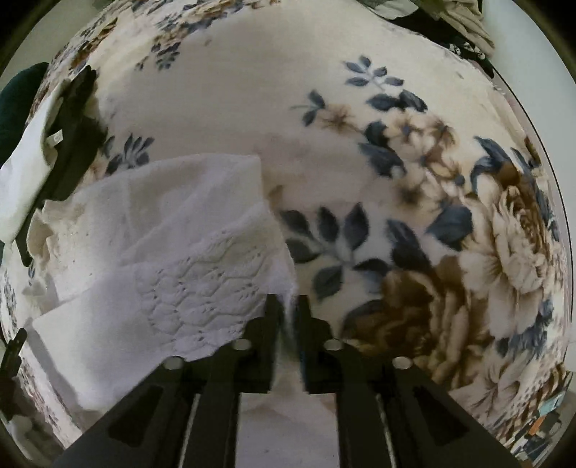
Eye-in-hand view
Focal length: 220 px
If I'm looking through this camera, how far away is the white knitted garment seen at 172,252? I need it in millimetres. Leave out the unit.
129

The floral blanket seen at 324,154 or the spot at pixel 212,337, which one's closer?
spot at pixel 212,337

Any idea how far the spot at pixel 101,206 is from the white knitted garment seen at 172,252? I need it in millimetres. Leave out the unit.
93

